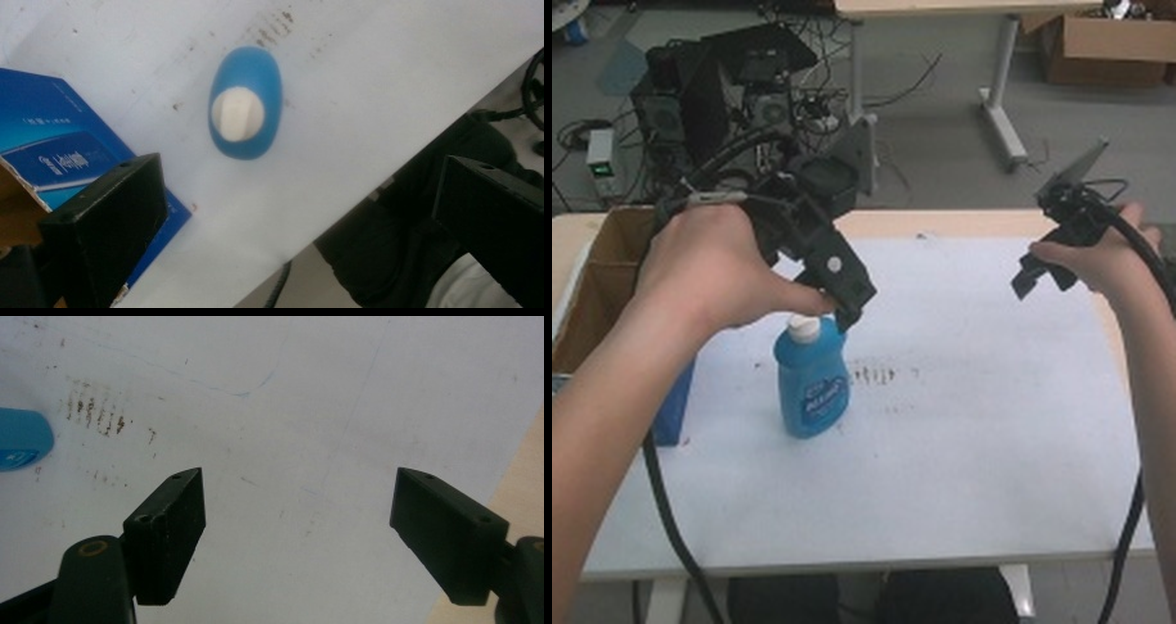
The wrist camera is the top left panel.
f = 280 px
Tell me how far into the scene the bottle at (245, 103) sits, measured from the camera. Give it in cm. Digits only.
16.9
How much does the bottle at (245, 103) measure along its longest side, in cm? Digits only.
8.3
